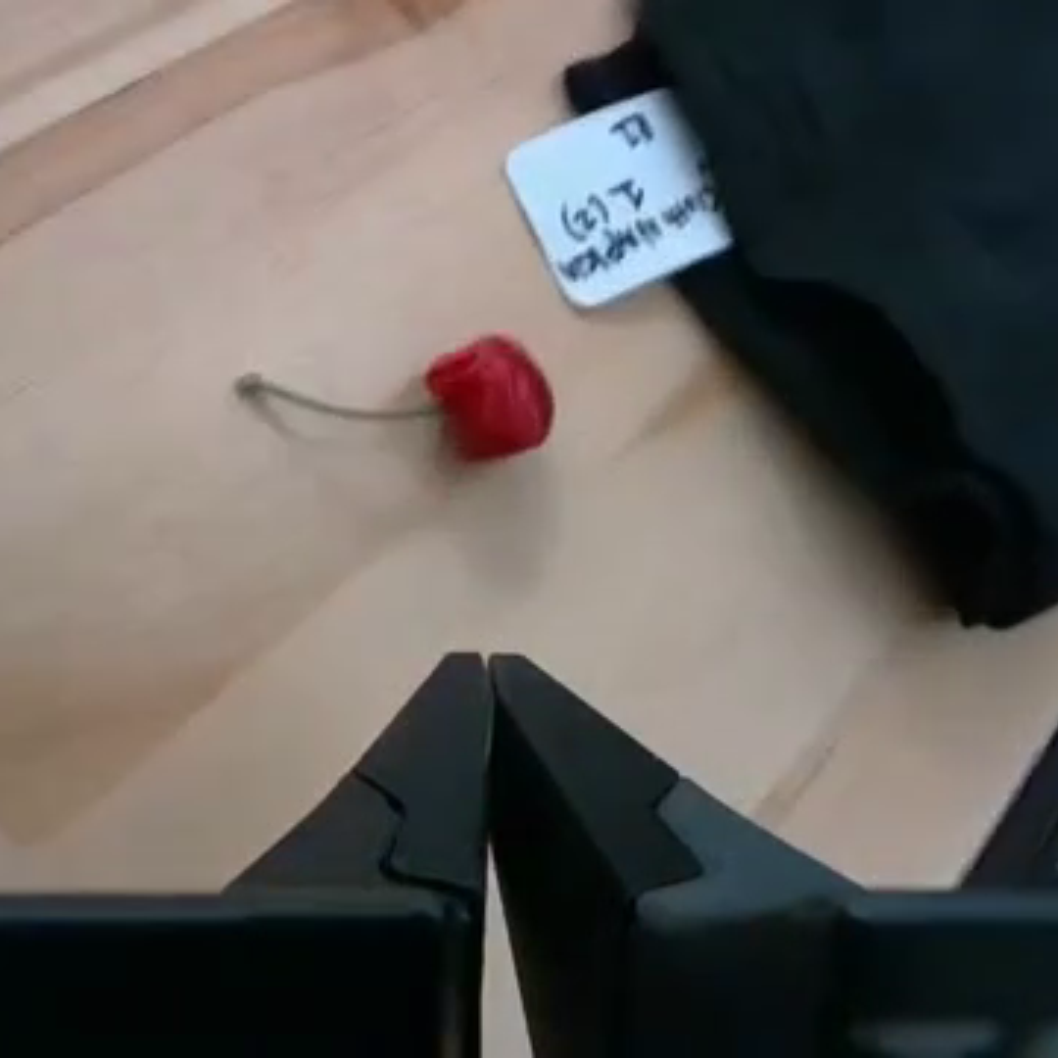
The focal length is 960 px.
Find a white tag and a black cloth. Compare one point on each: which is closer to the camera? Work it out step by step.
White tag: at (615, 192), depth: about 19.3 cm
Black cloth: at (1027, 174), depth: about 23.9 cm
Comparison: 19.3 < 23.9
Closer to the camera: white tag
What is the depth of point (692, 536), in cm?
19.5
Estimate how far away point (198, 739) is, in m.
0.15
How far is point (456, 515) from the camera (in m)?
0.17
